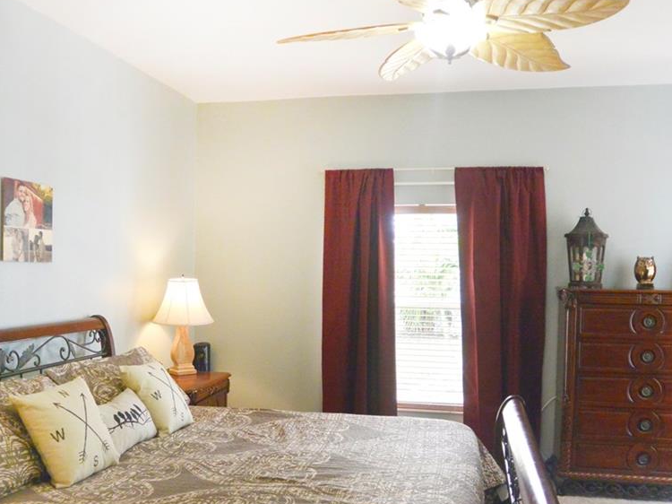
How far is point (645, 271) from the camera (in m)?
4.686
